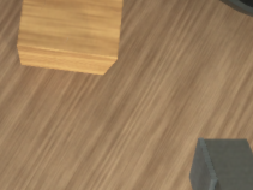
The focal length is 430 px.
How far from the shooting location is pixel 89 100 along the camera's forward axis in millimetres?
260

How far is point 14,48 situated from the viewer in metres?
0.255

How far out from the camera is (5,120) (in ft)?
0.815

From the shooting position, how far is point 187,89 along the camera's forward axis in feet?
0.897

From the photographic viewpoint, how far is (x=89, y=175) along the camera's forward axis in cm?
25.5
